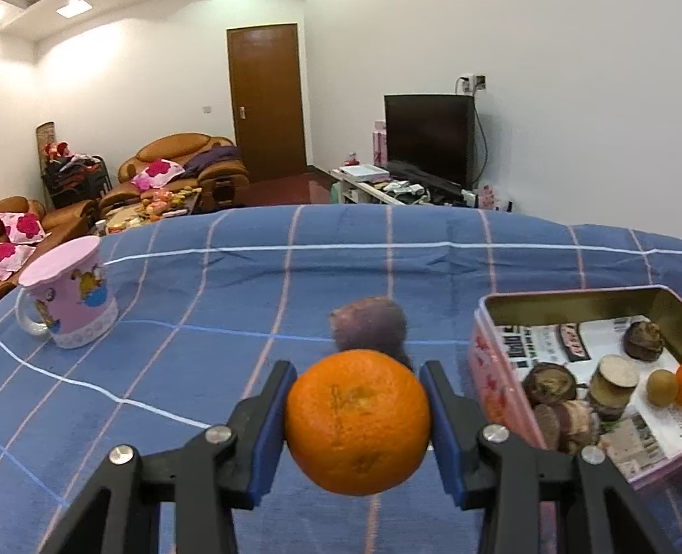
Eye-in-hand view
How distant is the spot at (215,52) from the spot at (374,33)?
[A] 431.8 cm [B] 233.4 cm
B
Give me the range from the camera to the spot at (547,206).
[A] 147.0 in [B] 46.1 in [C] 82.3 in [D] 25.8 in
B
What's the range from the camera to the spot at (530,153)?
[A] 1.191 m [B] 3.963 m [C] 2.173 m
A
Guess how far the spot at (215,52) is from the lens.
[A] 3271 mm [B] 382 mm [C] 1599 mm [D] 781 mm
A
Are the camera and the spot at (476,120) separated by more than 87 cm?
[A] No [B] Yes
B
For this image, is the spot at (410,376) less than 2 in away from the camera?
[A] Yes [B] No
B
